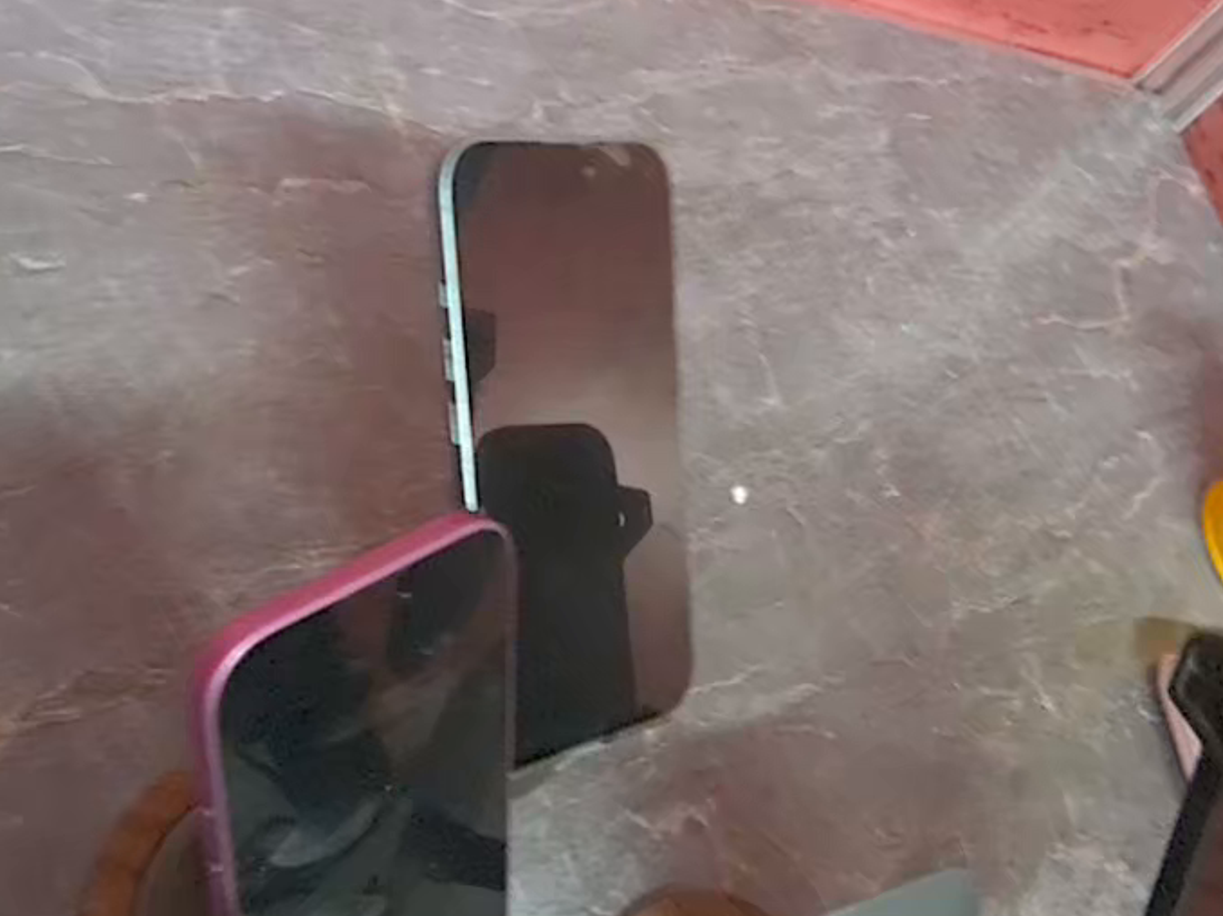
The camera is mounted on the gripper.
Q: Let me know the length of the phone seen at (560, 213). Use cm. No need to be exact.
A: 14
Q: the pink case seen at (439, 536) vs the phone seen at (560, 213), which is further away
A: phone
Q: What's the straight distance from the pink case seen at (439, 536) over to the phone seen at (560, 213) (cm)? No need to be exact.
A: 10
